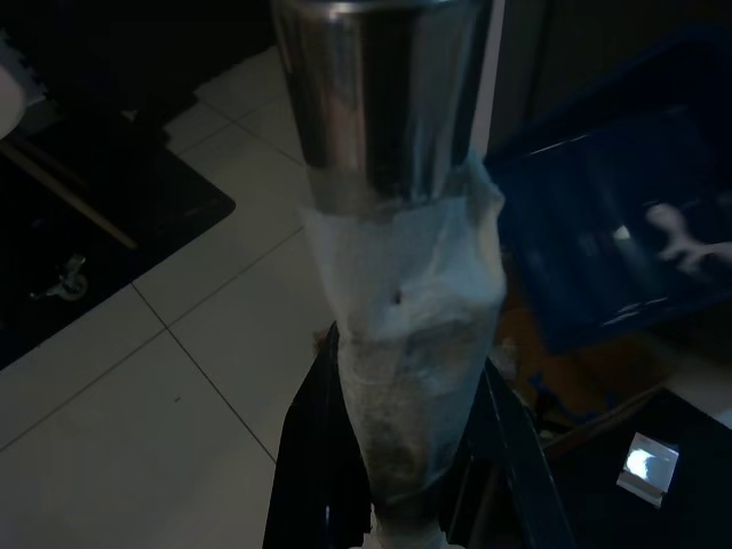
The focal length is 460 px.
Find the depth of the spot at pixel (675, 479).
=> 83.8 cm.
How far off is the spot at pixel (625, 357) from whoever took this picture?
=> 93.1 cm.
From this vantage point, how far off is the spot at pixel (646, 447)?
=> 86.2 cm.
quick q: the spot at pixel (546, 81) under 110 cm from the cam? Reply YES or NO.
=> YES.
camera to the spot at pixel (691, 438) distance pls
=> 85.9 cm.
Is the spot at pixel (175, 350) nearer to the camera than the spot at pixel (612, 448), or the other way round?
=> The spot at pixel (612, 448).
What's the spatial distance between the spot at pixel (612, 448) and the spot at pixel (546, 81)?
=> 69.8 cm.
